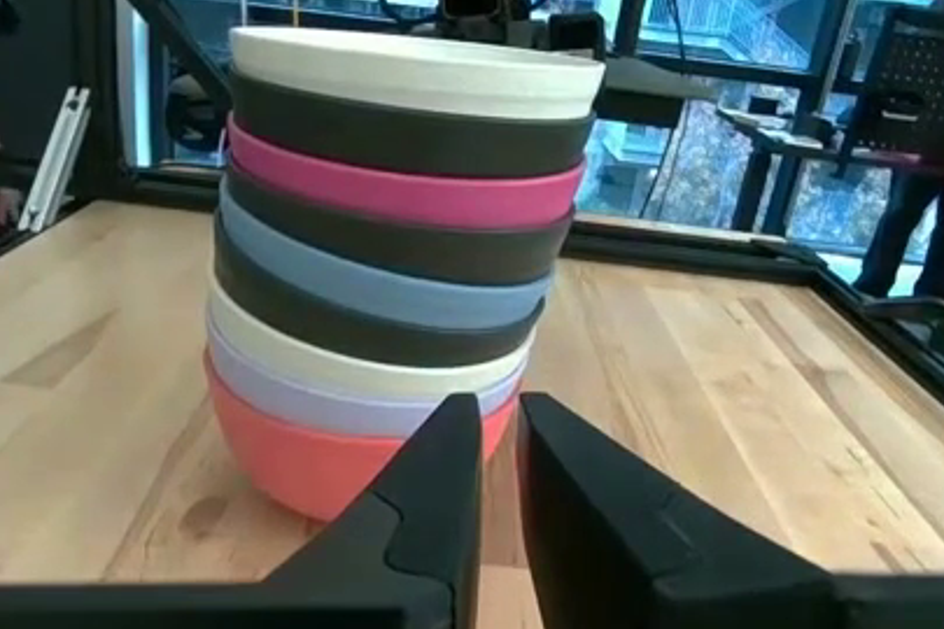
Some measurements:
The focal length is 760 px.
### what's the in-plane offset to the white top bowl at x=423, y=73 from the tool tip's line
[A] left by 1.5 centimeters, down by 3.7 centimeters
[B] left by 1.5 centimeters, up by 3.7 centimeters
[B] left by 1.5 centimeters, up by 3.7 centimeters

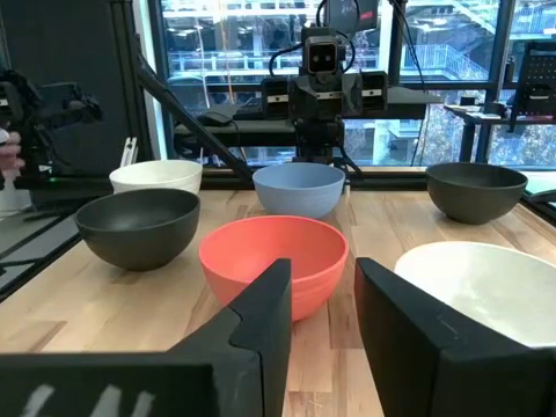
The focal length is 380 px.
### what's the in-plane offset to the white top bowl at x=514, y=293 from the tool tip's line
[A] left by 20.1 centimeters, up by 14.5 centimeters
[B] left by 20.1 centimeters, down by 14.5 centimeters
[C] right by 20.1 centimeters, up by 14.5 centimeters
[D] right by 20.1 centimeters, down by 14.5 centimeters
[D] right by 20.1 centimeters, down by 14.5 centimeters

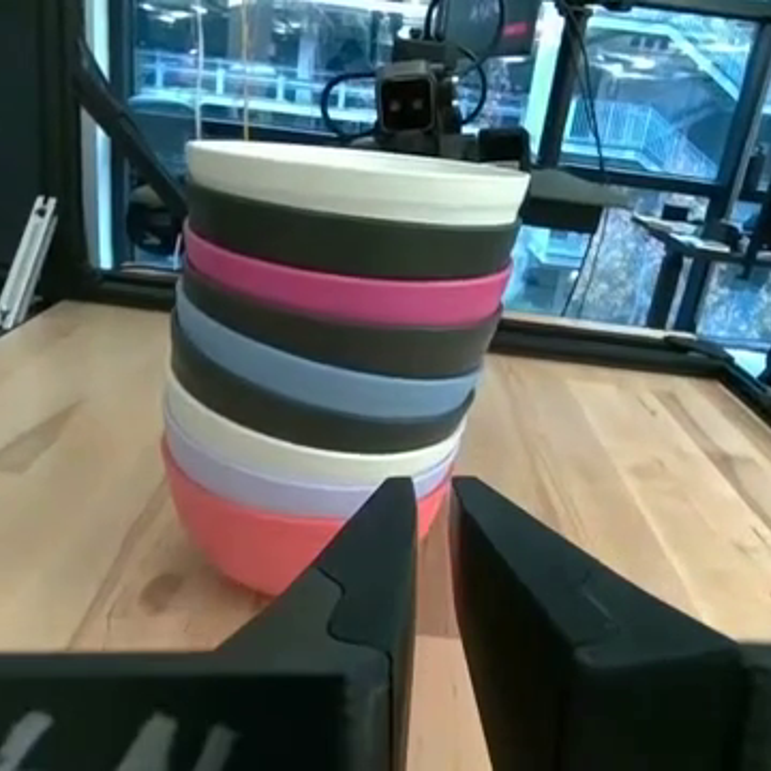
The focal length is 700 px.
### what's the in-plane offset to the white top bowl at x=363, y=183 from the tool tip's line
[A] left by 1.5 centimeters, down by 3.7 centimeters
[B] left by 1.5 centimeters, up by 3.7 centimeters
[B] left by 1.5 centimeters, up by 3.7 centimeters

